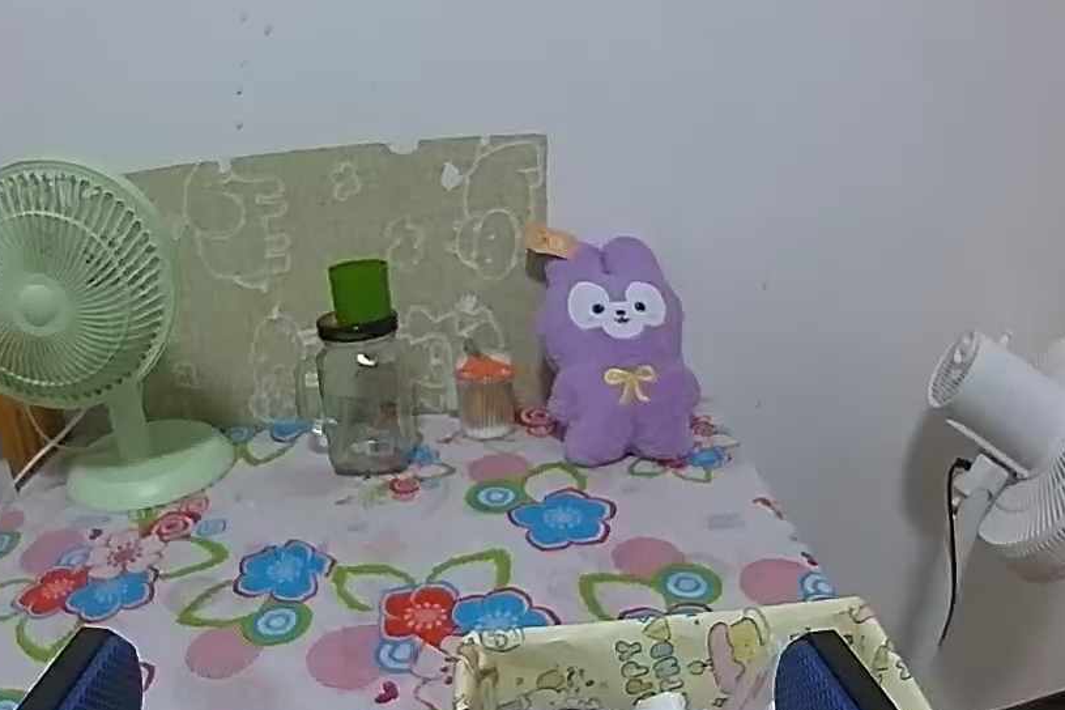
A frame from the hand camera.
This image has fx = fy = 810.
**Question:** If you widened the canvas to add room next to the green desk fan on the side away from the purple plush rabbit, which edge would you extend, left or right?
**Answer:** left

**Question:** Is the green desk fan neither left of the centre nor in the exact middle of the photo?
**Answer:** no

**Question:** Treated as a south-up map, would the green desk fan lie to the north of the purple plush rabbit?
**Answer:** no

